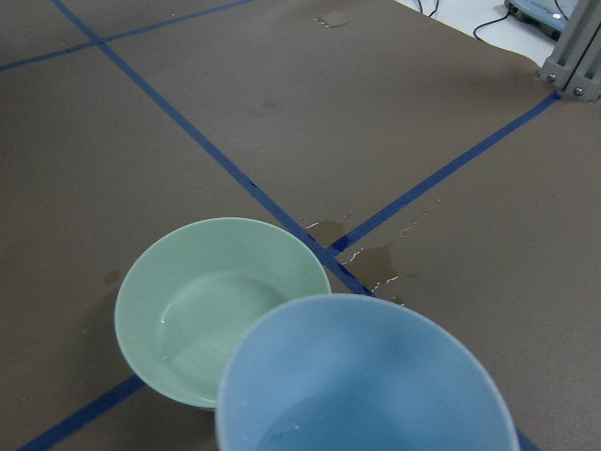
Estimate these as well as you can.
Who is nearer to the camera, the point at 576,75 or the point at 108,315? the point at 108,315
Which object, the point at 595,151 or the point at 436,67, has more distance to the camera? the point at 436,67
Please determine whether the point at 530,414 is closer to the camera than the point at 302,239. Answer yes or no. yes
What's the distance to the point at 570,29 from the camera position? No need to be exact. about 46 cm
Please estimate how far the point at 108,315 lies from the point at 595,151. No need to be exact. about 45 cm
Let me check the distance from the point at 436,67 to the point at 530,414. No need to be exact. about 40 cm
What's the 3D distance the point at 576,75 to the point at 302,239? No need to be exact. about 37 cm
